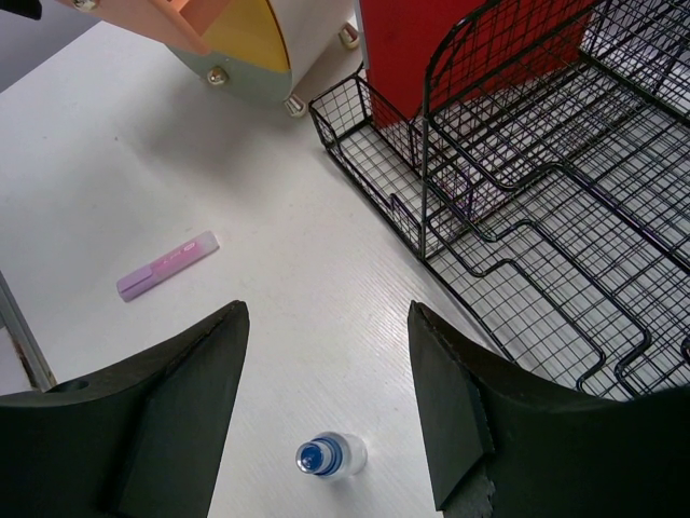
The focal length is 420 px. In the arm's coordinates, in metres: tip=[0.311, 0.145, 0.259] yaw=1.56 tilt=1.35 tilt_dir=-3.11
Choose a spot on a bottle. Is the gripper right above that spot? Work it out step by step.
Bottle: at (334, 455)
Spot straight below the gripper: (386, 407)
Offset right in the picture ≈ -0.025 m
Offset up in the picture ≈ -0.042 m
Picture right, in the arm's axes = (cos(yaw), sin(yaw)) = (cos(1.56), sin(1.56)) = (0.011, 1.000)
Picture up, in the arm's axes = (-sin(yaw), cos(yaw)) = (-1.000, 0.011)
Move = offset right × picture right + offset up × picture up = -0.025 × (0.011, 1.000) + (-0.042) × (-1.000, 0.011) = (0.042, -0.025) m
New position = tip + move = (0.311, 0.145) + (0.042, -0.025) = (0.353, 0.120) m
Distance to move = √(0.042² + (-0.025)²) = 0.049 m
Lined up (within 0.02 m)? 0.049 ≥ 0.02, so no
